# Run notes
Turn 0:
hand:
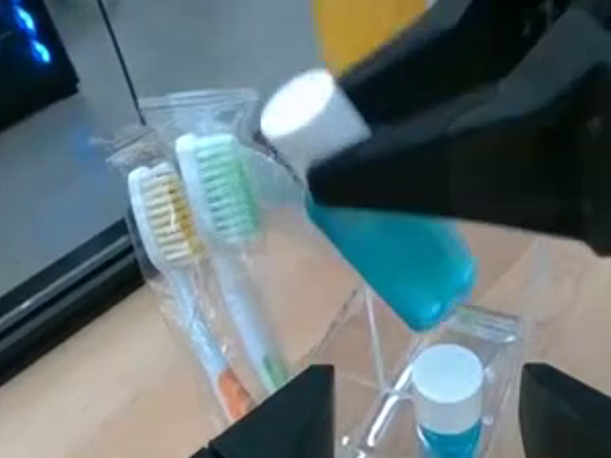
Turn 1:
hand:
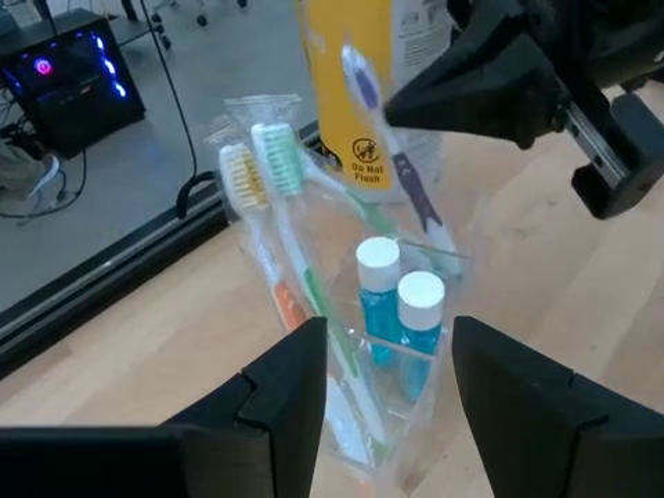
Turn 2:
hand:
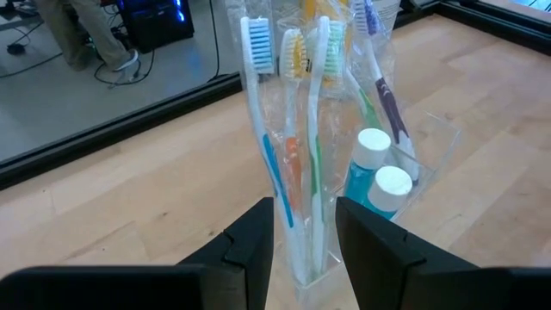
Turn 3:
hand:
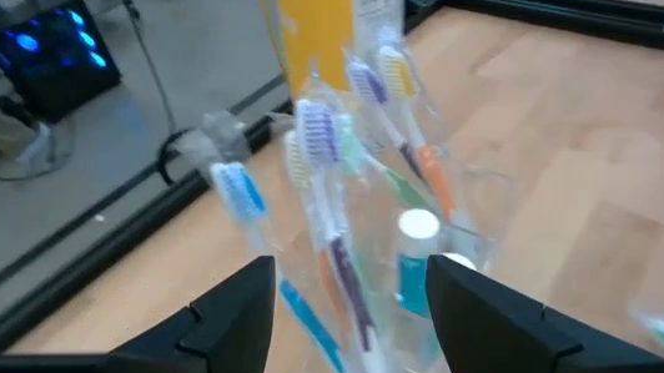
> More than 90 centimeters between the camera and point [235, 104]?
Yes.
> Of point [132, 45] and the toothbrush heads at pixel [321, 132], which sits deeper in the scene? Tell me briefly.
It's point [132, 45].
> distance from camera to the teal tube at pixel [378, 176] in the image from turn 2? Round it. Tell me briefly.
It's 17 centimeters away.
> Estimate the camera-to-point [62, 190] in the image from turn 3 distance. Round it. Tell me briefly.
Roughly 164 centimeters from the viewpoint.
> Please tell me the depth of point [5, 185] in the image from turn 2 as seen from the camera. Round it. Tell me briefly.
Maybe 28 centimeters.
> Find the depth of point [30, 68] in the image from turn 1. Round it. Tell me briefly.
Roughly 193 centimeters.
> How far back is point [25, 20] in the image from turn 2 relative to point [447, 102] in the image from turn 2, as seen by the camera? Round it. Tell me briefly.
Depth difference is 167 centimeters.
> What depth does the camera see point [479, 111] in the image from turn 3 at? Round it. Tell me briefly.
Roughly 45 centimeters.
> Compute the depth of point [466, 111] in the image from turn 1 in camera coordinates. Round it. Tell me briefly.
Looks like 23 centimeters.
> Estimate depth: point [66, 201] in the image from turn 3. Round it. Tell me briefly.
It's about 159 centimeters away.
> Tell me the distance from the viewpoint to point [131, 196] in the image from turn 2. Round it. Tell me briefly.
Point [131, 196] in the image from turn 2 sits about 28 centimeters away.
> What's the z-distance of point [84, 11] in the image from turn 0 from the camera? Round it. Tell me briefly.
Approximately 300 centimeters.
